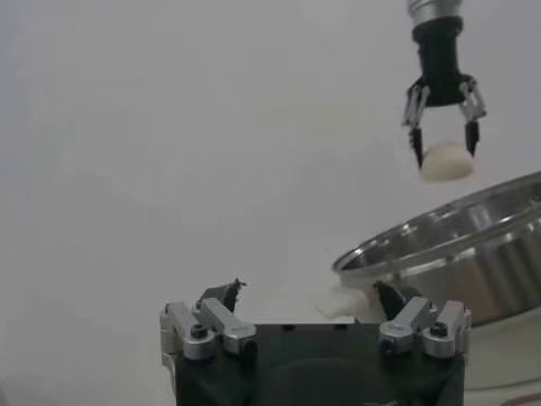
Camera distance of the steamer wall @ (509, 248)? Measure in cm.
27.6
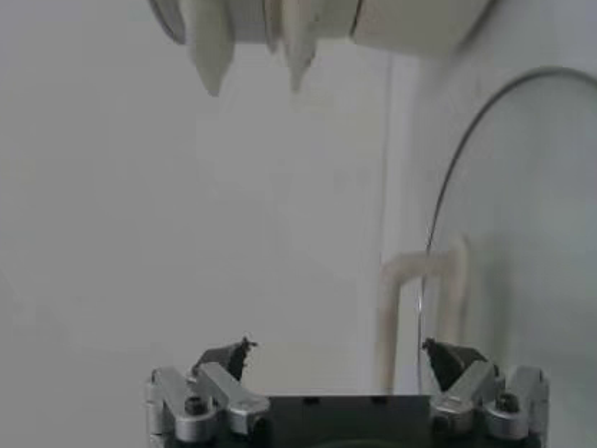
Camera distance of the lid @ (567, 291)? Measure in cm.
21.5
